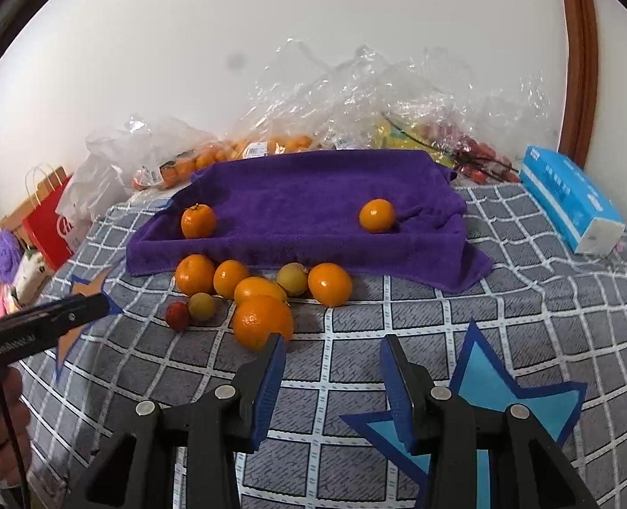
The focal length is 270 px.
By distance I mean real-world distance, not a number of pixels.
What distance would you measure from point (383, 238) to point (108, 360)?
26.3cm

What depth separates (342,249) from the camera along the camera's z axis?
0.216m

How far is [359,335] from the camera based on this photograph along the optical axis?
18.4 centimetres

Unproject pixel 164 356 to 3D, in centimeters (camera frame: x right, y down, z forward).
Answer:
(-12.2, 8.0, 18.6)

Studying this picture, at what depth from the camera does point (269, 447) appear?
126mm

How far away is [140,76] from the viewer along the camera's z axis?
0.440 metres

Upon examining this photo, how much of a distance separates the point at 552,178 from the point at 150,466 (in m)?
0.401

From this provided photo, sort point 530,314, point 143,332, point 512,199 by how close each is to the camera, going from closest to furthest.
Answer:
point 530,314 → point 143,332 → point 512,199

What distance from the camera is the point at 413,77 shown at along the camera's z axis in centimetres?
30.0

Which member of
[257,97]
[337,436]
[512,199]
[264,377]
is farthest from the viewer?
[257,97]

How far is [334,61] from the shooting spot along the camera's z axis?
15.82 inches

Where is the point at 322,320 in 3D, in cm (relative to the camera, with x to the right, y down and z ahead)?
(0.6, 4.8, 19.8)

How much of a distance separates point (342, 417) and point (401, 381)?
84mm

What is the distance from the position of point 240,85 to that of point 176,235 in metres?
0.345

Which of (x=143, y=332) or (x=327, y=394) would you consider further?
(x=143, y=332)

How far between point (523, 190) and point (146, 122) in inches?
22.59

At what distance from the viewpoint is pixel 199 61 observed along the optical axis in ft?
1.387

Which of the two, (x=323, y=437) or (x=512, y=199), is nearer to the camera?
(x=323, y=437)

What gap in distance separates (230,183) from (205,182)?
41 millimetres

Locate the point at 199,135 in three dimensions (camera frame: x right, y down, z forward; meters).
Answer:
(-0.216, -0.225, 0.450)

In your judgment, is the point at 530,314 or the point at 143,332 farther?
the point at 143,332

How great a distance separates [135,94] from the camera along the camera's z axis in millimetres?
469

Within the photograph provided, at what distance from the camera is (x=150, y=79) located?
44.6 centimetres
